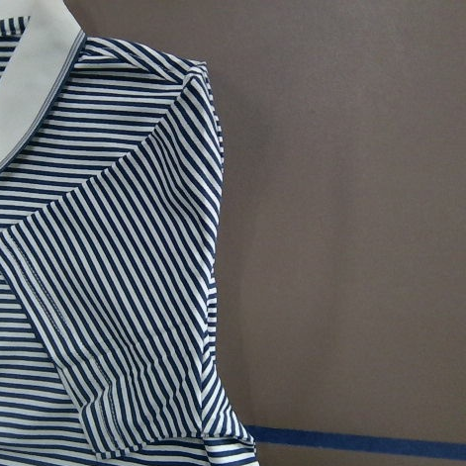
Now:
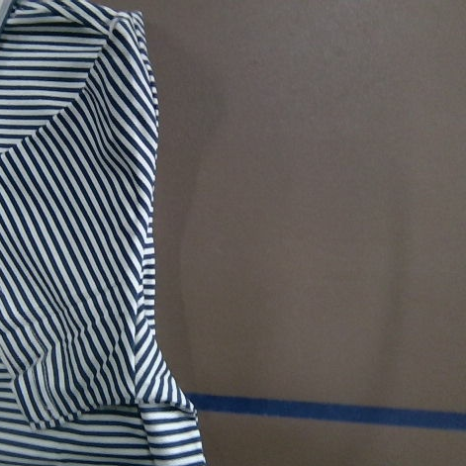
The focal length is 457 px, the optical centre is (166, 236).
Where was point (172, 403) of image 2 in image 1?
[235, 436]
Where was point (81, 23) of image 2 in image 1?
[146, 69]
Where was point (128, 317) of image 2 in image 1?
[195, 355]
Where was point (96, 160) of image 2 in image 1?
[161, 201]
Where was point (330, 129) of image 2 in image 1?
[385, 178]
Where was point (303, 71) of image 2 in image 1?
[359, 122]
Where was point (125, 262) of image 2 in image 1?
[190, 301]
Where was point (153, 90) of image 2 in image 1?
[220, 139]
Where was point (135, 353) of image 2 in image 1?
[201, 390]
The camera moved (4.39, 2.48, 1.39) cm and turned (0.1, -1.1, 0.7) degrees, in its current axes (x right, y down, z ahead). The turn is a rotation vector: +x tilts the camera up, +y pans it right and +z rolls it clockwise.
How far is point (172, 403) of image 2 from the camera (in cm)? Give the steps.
Same point in image 1: (235, 436)
Lens distortion: small
Corrected for the turn = (235, 436) rotated by (-0.1, 1.1, -0.7) degrees = (247, 437)
Shift in x = 247 - 172 = 75 px
Pixels from centre = 247 - 166 = 81 px
Depth = (focal length · move right - pixels from centre · move ahead) / shift = (457 · 4.39 - 81 · 1.39) / 75 = (2006.23 - 112.59) / 75 = 1893.64 / 75 = 25.2 cm
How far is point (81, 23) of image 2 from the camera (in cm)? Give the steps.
Same point in image 1: (146, 69)
Lens distortion: small
Corrected for the turn = (146, 69) rotated by (-0.1, 1.1, -0.7) degrees = (153, 70)
Shift in x = 153 - 81 = 72 px
Pixels from centre = 153 - 166 = -13 px
Depth = (focal length · move right - pixels from centre · move ahead) / shift = (457 · 4.39 - (-13) · 1.39) / 72 = (2006.23 - (-18.07)) / 72 = 2024.3 / 72 = 28.1 cm
